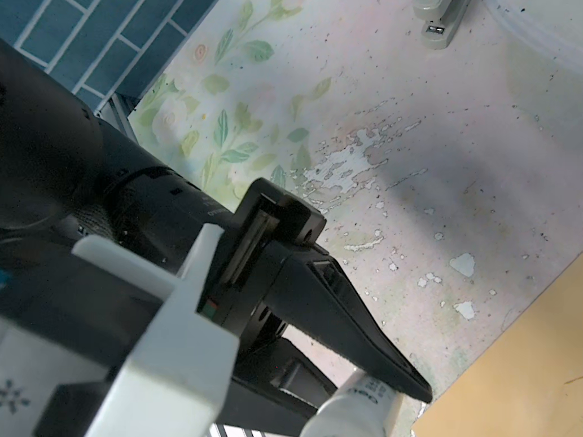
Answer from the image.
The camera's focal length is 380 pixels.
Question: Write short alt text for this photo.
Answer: A black robot gripper holds a white cylindrical item over a worn, floral-patterned surface.

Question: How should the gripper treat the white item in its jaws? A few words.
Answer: Grip it gently, without crushing.

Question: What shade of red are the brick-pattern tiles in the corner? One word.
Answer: Blue

Question: In this image, is the point at (461, 117) over 49 cm away from the camera? (yes/no)
Answer: No.

